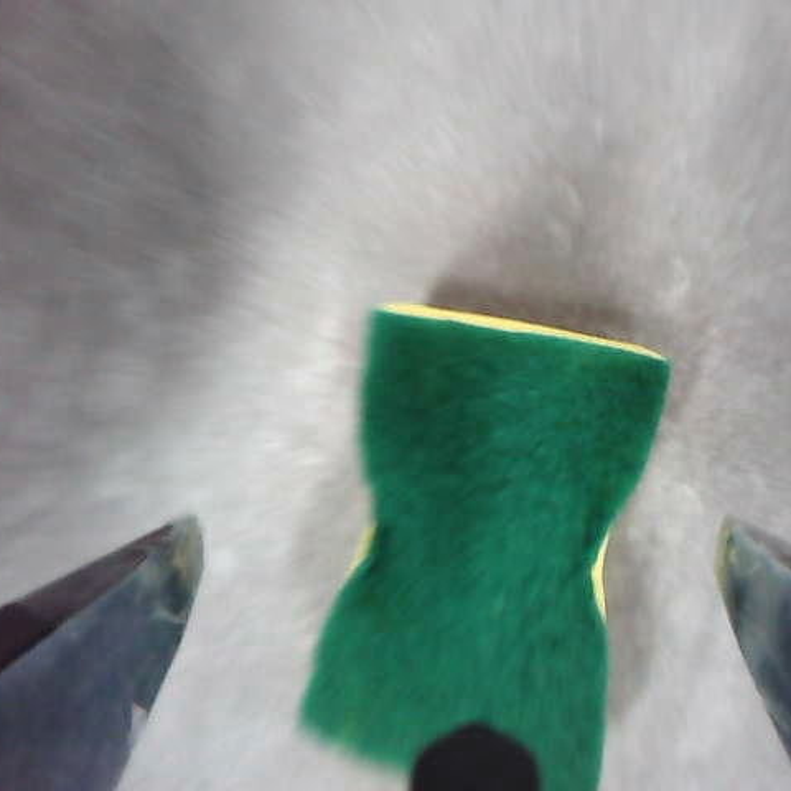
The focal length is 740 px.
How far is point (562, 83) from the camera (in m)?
0.195
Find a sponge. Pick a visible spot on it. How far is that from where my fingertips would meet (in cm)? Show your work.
Where the fingertips would meet: at (462, 536), depth ≈ 13.4 cm
Sponge: at (510, 429), depth ≈ 15.9 cm
Ahead = object depth − fingertip depth = 15.9 − 13.4 = 2.5 cm
Right of the fingertips ≈ 1.0 cm
Down from the fingertips ≈ -1.8 cm
Total distance = √(ahead² + right² + down²) = √(2.5² + 1.0² + (-1.8)²) = 3.2 cm
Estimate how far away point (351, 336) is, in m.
0.201
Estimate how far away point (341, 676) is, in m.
0.167
